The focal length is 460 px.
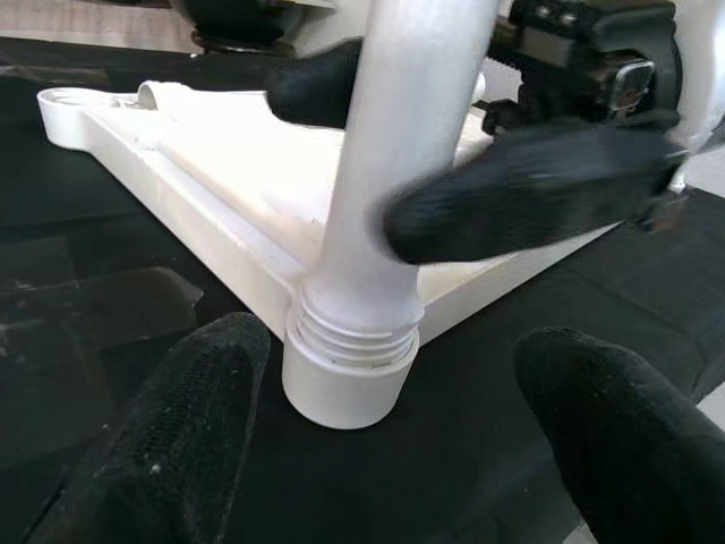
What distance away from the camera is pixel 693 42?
0.118 meters

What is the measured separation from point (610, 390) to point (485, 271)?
0.533 feet

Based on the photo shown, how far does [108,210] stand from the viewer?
0.882 ft

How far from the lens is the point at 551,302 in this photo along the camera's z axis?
280 millimetres

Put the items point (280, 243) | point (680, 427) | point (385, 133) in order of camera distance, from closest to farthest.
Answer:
point (680, 427)
point (385, 133)
point (280, 243)

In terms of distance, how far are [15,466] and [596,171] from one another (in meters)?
0.178

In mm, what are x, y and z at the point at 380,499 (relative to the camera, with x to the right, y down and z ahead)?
(5, 75, 151)

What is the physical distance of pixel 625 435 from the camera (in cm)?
6.7

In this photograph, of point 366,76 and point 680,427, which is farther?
point 366,76

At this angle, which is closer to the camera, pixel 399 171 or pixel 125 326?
pixel 399 171

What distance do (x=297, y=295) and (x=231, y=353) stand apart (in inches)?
3.14

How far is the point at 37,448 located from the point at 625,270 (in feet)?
1.201

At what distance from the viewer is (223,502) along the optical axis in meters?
0.073

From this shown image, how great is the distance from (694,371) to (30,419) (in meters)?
0.327

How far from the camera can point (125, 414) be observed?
6.4 cm

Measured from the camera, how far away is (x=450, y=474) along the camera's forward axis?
0.165m

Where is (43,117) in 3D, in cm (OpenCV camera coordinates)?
(-23.8, -11.8, 33.1)

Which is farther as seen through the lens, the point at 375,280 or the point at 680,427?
the point at 375,280

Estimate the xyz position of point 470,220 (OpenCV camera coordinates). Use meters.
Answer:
(0.021, -0.011, 0.088)

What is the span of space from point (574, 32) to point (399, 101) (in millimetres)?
52

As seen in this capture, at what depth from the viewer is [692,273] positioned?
0.355m

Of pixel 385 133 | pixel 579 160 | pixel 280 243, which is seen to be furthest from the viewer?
pixel 280 243

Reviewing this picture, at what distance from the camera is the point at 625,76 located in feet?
0.380
